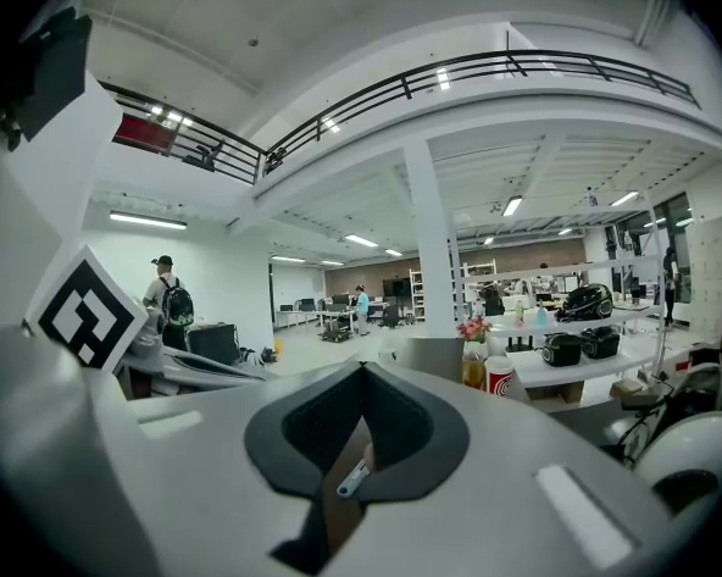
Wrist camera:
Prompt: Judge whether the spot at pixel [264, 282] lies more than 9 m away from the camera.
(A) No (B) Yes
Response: A

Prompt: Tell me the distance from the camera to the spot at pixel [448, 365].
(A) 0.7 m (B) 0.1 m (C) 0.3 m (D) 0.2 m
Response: A

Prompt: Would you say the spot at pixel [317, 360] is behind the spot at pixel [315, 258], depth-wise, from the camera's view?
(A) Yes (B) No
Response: B

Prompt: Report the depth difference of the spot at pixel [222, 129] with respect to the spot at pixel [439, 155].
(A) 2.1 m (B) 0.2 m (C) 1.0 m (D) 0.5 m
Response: D

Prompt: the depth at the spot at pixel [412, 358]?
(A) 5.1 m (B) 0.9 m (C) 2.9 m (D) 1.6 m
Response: B

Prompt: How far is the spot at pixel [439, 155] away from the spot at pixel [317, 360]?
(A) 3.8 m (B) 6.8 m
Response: A

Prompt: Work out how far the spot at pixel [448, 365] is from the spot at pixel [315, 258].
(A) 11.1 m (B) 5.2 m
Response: B

